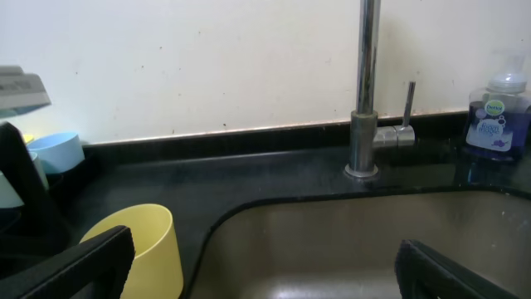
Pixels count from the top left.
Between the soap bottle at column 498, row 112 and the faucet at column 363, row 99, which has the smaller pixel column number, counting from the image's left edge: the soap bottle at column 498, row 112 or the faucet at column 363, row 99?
The faucet

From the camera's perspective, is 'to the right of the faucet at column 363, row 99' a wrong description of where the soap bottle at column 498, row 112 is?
No

